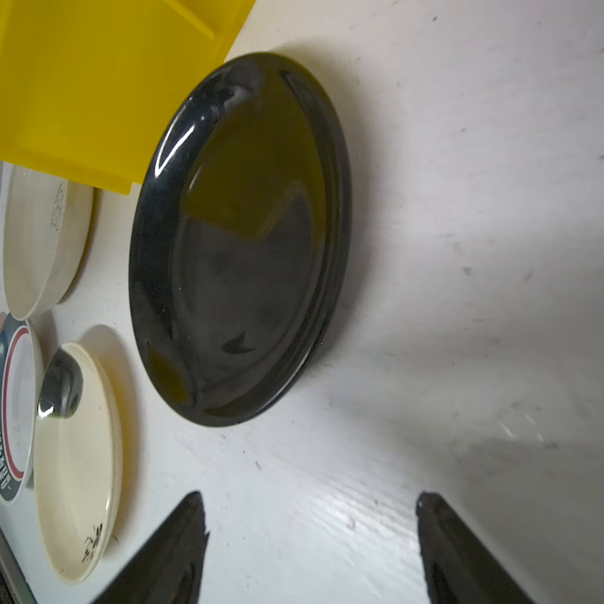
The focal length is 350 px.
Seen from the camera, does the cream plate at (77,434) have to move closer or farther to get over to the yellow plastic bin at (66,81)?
Closer
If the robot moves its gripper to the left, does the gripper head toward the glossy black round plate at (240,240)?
Yes
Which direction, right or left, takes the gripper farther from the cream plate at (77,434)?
Right
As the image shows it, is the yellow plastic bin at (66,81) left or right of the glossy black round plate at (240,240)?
Left
